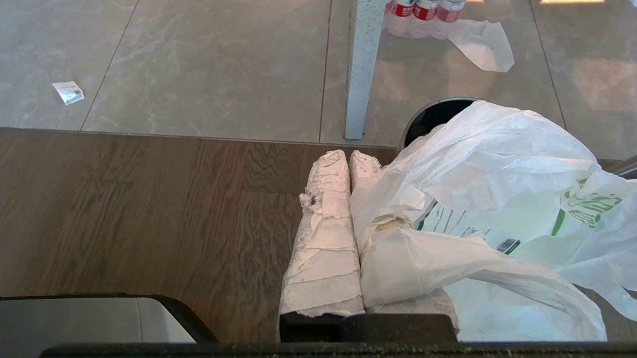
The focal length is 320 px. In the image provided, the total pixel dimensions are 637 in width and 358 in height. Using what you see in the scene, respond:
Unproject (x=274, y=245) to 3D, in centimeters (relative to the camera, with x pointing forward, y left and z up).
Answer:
(70.7, 9.9, -14.2)

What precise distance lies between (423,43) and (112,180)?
928 millimetres

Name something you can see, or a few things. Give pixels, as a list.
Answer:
- trash bag (497,164)

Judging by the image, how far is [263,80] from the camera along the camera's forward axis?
2.929 feet

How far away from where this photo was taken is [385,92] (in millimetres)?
874

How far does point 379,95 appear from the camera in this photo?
870 mm

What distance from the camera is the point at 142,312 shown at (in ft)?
1.34

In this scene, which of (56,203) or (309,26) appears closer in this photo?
(56,203)

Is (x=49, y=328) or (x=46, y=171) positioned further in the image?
(x=46, y=171)

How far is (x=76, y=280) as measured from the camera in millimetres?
684

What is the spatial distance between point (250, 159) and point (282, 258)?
258mm

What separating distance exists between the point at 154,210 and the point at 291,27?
0.66 metres

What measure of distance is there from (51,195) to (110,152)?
0.16 m

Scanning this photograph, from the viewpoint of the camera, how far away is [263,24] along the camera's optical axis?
985 millimetres

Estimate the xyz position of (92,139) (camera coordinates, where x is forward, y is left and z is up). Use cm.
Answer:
(82.4, 58.5, 10.5)

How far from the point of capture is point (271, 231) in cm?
71.9

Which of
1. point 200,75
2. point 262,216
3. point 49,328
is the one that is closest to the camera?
point 49,328

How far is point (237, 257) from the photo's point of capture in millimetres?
697
